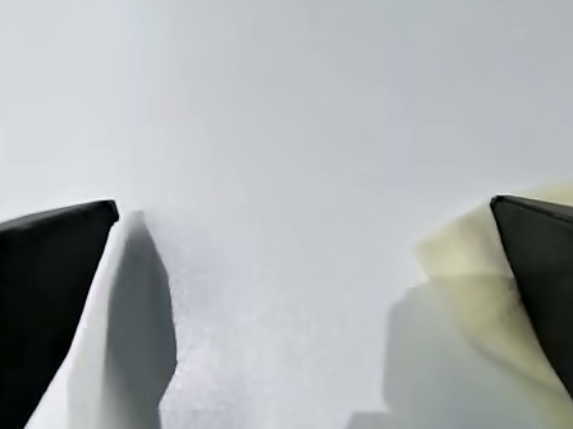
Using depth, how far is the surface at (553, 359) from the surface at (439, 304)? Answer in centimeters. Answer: 3
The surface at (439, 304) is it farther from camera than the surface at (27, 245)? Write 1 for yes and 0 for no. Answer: 1
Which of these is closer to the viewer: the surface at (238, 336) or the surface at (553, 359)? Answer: surface at (553, 359)
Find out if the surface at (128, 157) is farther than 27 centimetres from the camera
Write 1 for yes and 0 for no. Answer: 0
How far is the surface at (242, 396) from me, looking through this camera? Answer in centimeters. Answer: 10
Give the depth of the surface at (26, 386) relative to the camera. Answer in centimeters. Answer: 8
